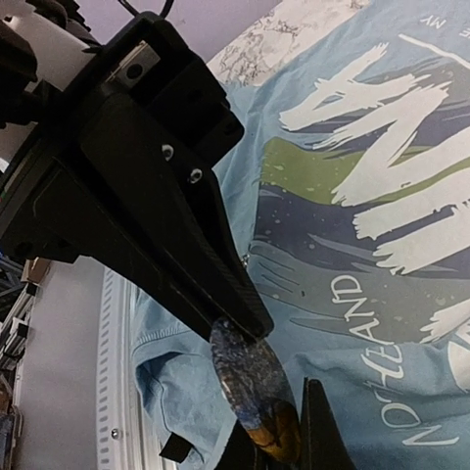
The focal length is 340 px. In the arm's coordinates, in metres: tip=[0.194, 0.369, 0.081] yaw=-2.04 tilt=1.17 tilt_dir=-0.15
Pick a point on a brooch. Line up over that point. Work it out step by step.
Brooch: pixel (248, 377)
Where the gripper would land: (350, 410)
Gap right in the picture ≈ 0.010 m, ignoring height (the point only appears left of the landing spot because of the viewpoint)
Gap up in the picture ≈ 0.004 m
Picture right, in the arm's axes = (cos(yaw), sin(yaw)) = (cos(-2.04), sin(-2.04)) = (-0.452, -0.892)
Picture up, in the arm's axes = (-sin(yaw), cos(yaw)) = (0.892, -0.452)
Move = gap right × picture right + gap up × picture up = 0.010 × (-0.452, -0.892) + 0.004 × (0.892, -0.452) = (-0.001, -0.011) m
Goal = tip + move = (0.194, 0.369) + (-0.001, -0.011) = (0.193, 0.358) m
Distance to move = √((-0.001)² + (-0.011)²) = 0.011 m
Lined up to begin with (within 0.02 m)? 0.011 < 0.02, so yes
